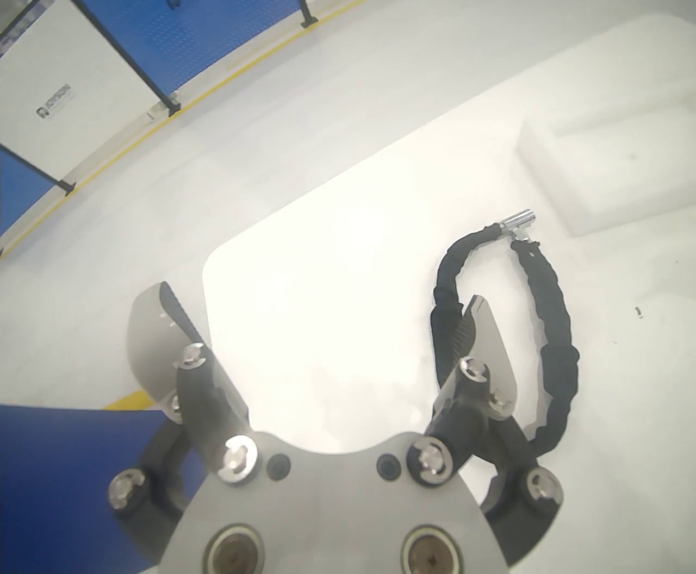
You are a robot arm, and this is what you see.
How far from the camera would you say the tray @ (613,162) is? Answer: 29.9 cm
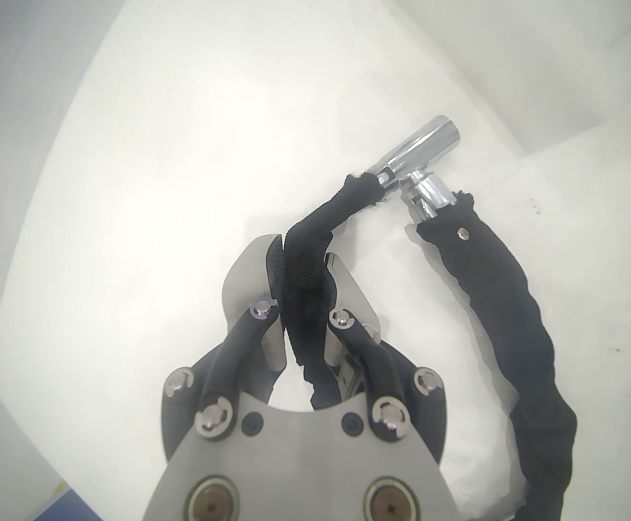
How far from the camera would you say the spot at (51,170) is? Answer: 17.7 cm
